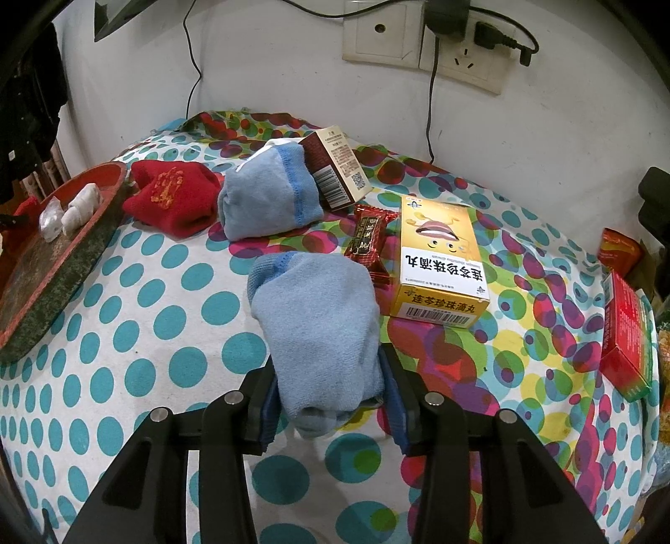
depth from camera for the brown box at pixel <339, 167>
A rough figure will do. 17 cm
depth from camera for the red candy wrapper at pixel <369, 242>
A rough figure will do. 15 cm
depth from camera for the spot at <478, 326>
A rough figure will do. 14 cm
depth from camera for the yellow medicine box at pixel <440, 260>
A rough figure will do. 13 cm
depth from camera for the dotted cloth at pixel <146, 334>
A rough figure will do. 13 cm
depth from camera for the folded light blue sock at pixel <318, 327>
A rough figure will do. 10 cm
